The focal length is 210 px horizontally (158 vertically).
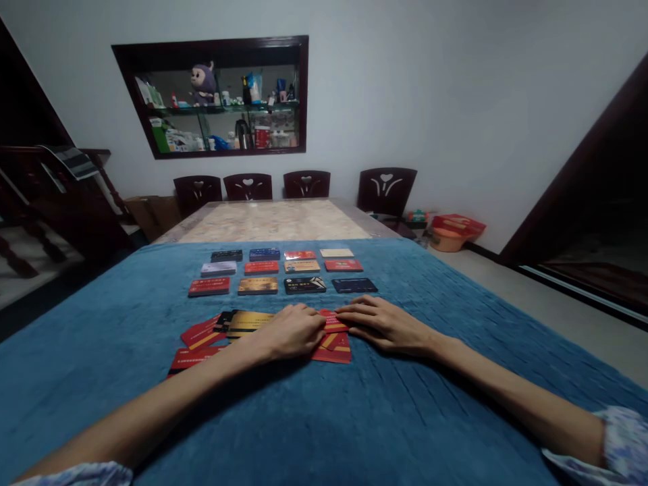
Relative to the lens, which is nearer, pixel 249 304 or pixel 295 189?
pixel 249 304

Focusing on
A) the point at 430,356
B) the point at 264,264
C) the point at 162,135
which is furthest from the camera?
the point at 162,135

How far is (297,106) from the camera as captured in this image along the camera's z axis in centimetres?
166.2

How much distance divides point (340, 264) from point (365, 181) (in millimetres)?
1626

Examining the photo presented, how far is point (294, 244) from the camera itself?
70.4 centimetres

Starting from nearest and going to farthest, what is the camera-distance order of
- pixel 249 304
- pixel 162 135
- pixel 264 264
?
pixel 249 304 < pixel 264 264 < pixel 162 135

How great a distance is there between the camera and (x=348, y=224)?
0.959 m

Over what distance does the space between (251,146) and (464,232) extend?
2.117 meters

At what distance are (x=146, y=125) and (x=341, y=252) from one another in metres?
2.054

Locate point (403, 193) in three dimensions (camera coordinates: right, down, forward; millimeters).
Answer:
(620, -533, 1929)

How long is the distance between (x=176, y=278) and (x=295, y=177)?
64.87 inches

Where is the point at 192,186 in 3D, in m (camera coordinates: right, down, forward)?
(-1.188, -0.691, 1.734)

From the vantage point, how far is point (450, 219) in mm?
2257

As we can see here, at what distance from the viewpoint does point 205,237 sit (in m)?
0.748

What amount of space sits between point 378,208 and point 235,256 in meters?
1.717

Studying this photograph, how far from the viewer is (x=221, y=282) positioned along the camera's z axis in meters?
0.443

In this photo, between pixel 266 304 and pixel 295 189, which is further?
pixel 295 189

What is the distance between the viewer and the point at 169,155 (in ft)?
5.342

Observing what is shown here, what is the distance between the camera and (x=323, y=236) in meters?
0.794

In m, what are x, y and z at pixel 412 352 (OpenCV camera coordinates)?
(0.117, 0.199, 0.326)

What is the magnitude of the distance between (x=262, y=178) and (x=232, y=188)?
29.5 cm

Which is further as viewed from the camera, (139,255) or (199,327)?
(139,255)

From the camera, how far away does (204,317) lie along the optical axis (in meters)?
0.358
